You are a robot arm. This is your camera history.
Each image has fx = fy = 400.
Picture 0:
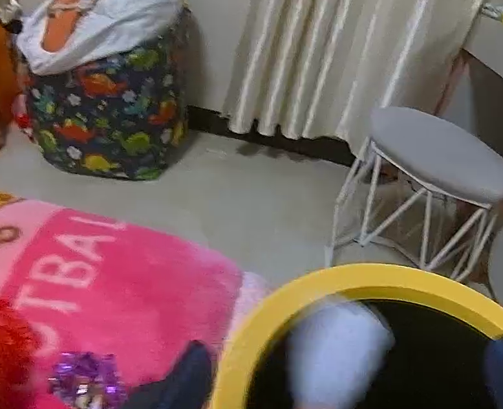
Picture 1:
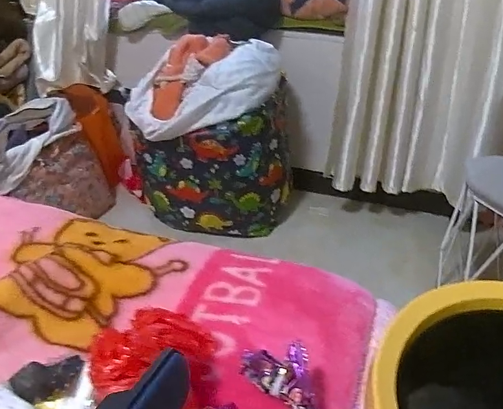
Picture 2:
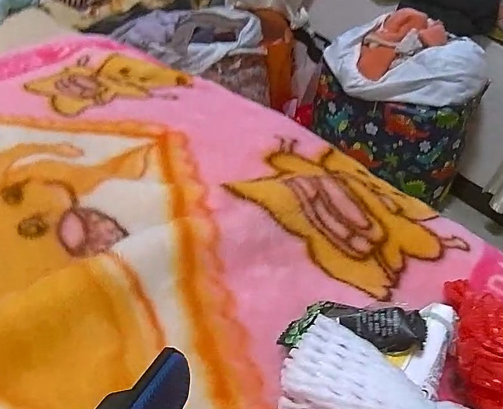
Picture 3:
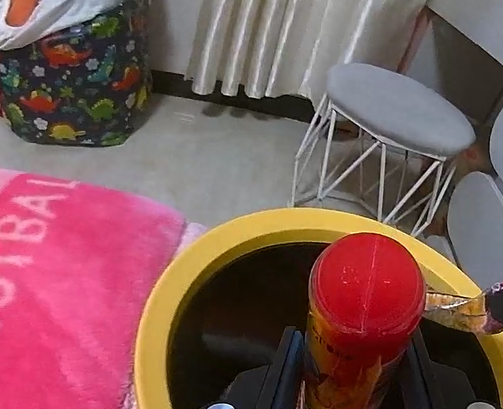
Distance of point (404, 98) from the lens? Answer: Point (404, 98) lies at roughly 81.7 cm from the camera.
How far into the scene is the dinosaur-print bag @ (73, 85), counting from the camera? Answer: The camera sees the dinosaur-print bag @ (73, 85) at a depth of 102.3 cm.
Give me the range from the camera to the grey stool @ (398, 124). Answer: The grey stool @ (398, 124) has a depth from the camera of 72.0 cm.
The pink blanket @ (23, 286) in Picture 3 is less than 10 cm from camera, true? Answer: No.
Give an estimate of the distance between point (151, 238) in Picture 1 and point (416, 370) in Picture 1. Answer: The segment joining point (151, 238) in Picture 1 and point (416, 370) in Picture 1 has a length of 30.8 cm.
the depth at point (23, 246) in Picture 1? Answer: The distance between the camera and point (23, 246) in Picture 1 comes out to 40.6 cm.
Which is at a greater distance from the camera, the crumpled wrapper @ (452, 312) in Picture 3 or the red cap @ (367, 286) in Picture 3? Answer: Comparing how far the crumpled wrapper @ (452, 312) in Picture 3 and the red cap @ (367, 286) in Picture 3 are from the camera, the farther is the crumpled wrapper.
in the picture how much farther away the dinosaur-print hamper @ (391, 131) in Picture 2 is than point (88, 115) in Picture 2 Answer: The dinosaur-print hamper @ (391, 131) in Picture 2 sits deeper in the scene than point (88, 115) in Picture 2, by 66.5 cm.
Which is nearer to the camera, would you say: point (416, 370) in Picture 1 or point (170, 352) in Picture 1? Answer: Comparing point (416, 370) in Picture 1 with point (170, 352) in Picture 1, the nearer to the camera is point (170, 352) in Picture 1.
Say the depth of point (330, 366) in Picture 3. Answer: Point (330, 366) in Picture 3 lies at roughly 9.3 cm from the camera.
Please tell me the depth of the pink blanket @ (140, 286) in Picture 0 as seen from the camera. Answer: The image puts the pink blanket @ (140, 286) in Picture 0 at a depth of 27.9 cm.
